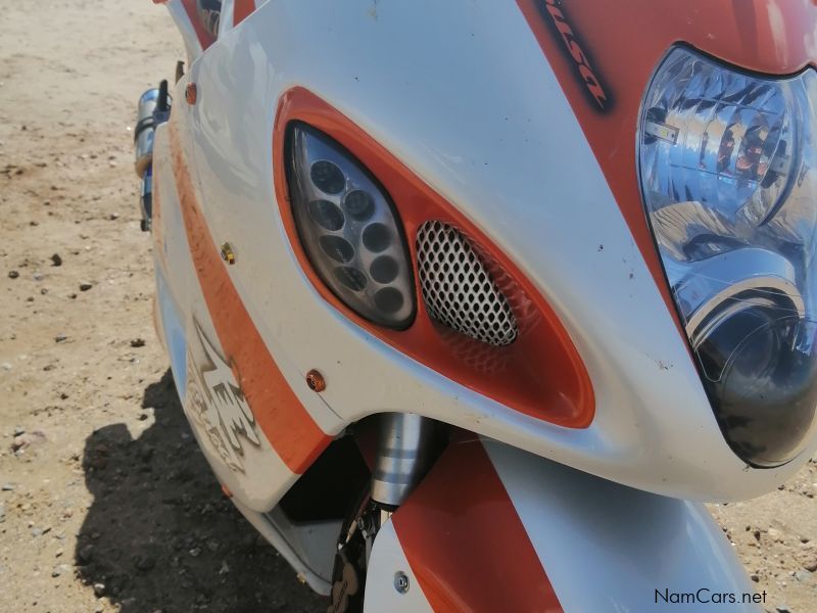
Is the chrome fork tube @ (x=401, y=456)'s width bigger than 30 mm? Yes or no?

Yes

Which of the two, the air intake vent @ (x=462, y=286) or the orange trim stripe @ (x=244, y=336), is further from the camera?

orange trim stripe

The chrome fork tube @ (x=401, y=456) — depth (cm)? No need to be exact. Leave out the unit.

112

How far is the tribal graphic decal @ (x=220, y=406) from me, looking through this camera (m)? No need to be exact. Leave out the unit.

1.26

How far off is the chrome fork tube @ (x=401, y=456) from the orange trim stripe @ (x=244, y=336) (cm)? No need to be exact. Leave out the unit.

18

